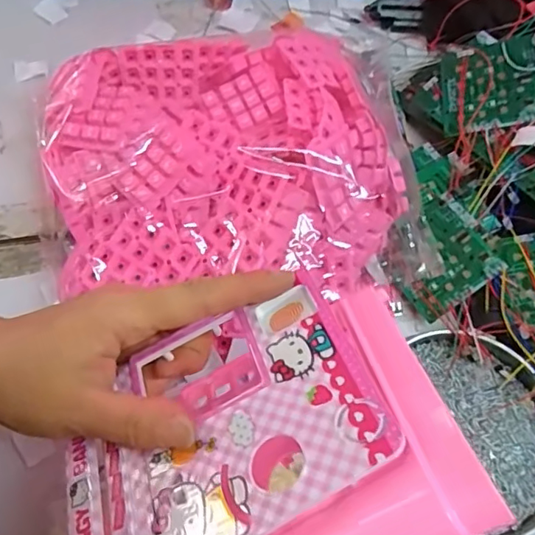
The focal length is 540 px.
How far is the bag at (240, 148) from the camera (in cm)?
39.1
